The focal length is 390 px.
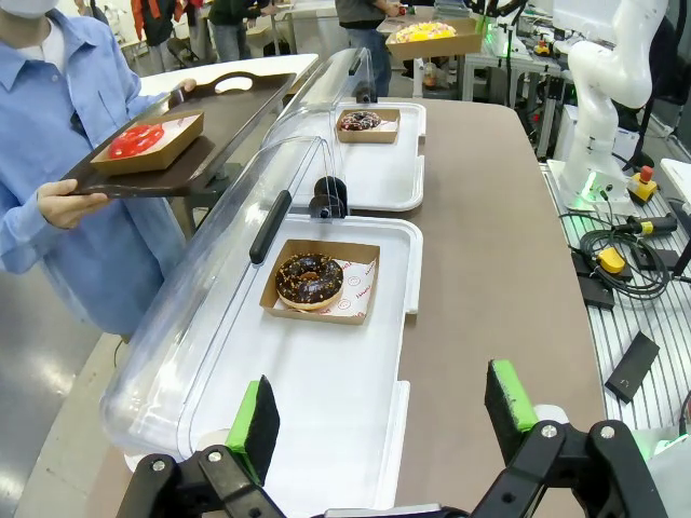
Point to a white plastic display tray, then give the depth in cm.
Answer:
[325, 378], 44.7 cm

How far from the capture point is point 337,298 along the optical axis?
20.94 inches

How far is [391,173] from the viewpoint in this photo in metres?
0.781

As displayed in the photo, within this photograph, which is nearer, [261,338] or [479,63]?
[261,338]

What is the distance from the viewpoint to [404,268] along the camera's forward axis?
58.4 centimetres

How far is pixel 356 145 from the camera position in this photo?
85.2cm

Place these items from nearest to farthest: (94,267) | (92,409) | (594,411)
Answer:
1. (594,411)
2. (94,267)
3. (92,409)

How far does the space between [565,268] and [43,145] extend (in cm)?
85.9

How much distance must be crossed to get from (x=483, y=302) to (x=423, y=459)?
26.5 cm

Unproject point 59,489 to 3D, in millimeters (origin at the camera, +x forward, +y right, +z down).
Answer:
(1058, -1069, 856)

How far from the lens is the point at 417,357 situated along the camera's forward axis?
49.0 cm

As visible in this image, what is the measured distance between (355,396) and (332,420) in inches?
1.62

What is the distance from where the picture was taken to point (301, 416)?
41.3 centimetres

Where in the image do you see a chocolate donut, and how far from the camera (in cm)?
[310,278], 54.3 cm

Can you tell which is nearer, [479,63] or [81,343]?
[81,343]

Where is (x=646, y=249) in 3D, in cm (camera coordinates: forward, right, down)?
(73.9, 74.6, -4.3)

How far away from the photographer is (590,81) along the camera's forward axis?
726 millimetres

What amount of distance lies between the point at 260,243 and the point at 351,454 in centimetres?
23.5

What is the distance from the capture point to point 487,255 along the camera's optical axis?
63.7 centimetres
